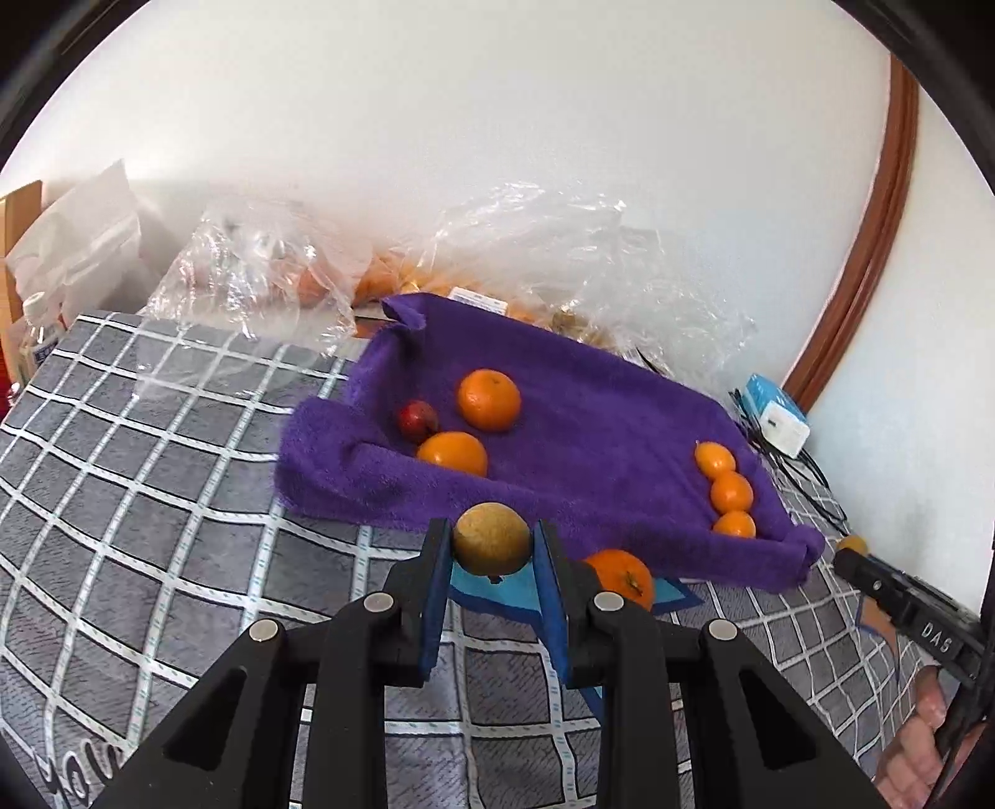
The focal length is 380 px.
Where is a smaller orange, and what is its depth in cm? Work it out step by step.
Position in the image: (454, 450)
Edges: (423, 443), (487, 457)
Span in pixels = √((487 - 423)² + (457 - 443)²) = 66 px
Real span ≈ 3.2 cm
Depth = focal length · real span / span in pixels = 380 · 3.2 / 66 = 18.4 cm
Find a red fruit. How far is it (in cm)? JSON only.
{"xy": [416, 419], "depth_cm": 20.7}
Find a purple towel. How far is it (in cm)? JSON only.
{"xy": [596, 456], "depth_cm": 26.5}
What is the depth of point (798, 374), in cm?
55.7
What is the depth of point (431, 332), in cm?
30.2
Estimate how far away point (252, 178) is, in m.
0.316
